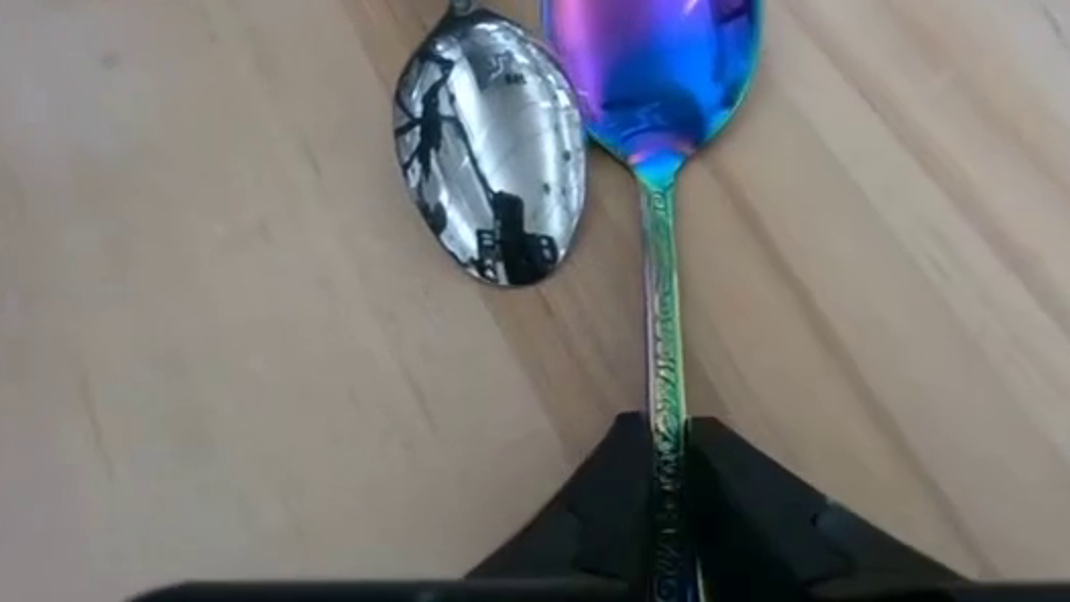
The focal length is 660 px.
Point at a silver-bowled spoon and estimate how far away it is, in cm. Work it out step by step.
Position in the image: (487, 110)
Edges: (395, 123), (580, 123)
Apparent size = 580 - 395 = 185 px
Actual size ≈ 3.0 cm
Depth = focal length × actual size / apparent size = 660 × 3.0 / 185 = 10.7 cm
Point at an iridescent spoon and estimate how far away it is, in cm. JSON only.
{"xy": [649, 19], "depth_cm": 11.2}
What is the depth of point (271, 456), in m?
0.096
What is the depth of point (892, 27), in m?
0.119
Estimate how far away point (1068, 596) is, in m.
0.036
